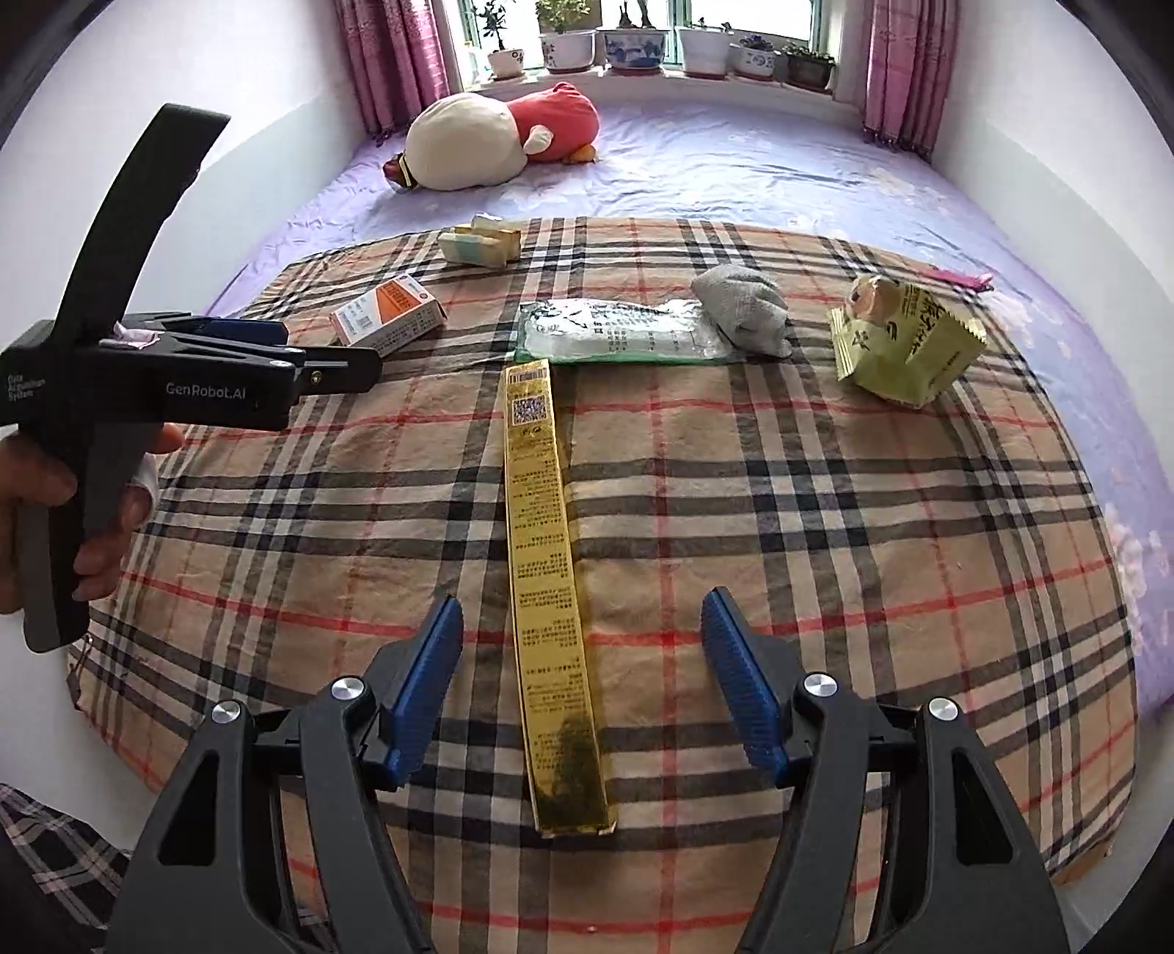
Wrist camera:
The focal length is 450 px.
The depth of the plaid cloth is 138mm.
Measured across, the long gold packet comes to 18mm.
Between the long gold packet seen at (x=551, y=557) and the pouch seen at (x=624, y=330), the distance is 102mm.
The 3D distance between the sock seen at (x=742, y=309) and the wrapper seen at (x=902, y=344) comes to 74mm.
